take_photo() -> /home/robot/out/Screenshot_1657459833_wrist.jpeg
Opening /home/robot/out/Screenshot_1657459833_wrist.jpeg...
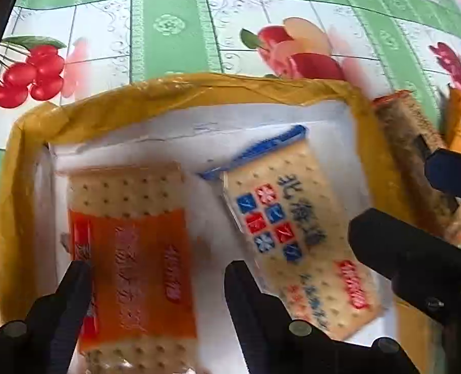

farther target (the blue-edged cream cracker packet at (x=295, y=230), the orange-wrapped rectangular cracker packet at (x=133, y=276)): the blue-edged cream cracker packet
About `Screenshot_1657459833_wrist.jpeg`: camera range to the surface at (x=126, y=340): 118 mm
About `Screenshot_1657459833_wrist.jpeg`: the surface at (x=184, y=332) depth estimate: 125 mm
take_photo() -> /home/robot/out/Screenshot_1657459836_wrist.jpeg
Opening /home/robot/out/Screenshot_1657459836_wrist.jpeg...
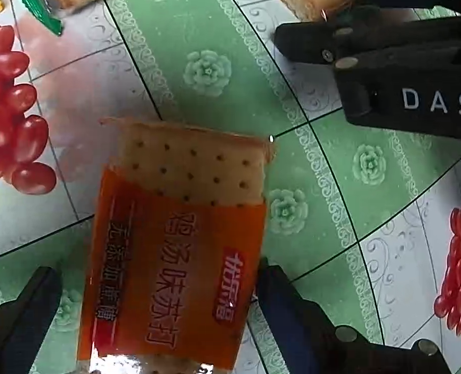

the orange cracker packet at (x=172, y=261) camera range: 96 mm
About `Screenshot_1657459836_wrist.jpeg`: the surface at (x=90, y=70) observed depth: 118 mm
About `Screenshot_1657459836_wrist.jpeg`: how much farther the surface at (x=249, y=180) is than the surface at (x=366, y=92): 30 mm
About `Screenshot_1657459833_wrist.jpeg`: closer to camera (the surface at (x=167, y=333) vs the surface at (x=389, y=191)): the surface at (x=167, y=333)
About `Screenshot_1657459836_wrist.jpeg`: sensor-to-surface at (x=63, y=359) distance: 100 mm
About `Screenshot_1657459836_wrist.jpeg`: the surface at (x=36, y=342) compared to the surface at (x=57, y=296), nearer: the surface at (x=36, y=342)
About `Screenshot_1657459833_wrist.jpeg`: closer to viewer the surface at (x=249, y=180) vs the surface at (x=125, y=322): the surface at (x=125, y=322)
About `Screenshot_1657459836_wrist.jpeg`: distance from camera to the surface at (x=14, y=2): 113 mm
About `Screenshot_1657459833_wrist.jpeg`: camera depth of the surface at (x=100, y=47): 188 mm
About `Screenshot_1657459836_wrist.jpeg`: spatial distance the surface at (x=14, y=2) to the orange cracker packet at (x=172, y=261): 151 mm
